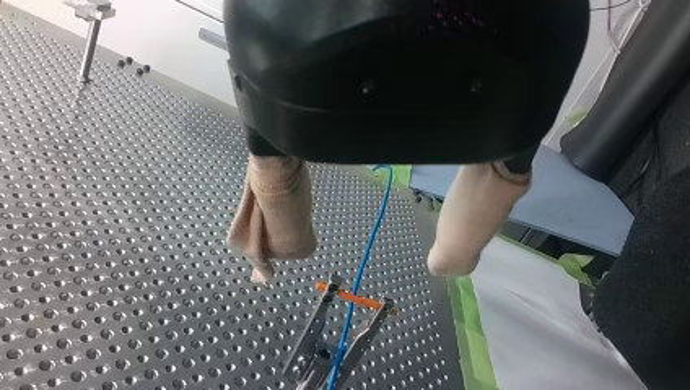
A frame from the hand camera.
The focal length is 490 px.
Which object has the greater depth, the spot at [215, 322] or the metal clip at [313, 345]? -> The spot at [215, 322].
What's the range from the camera to the spot at [243, 335]? -> 40.7 cm.
Given the spot at [187, 30] and the spot at [93, 17], return the one farther from the camera. -> The spot at [187, 30].
Report the depth value at the spot at [111, 260]. -> 41.1 cm.
For the spot at [427, 335] and the spot at [96, 327], which is farther from the camera? -> The spot at [427, 335].
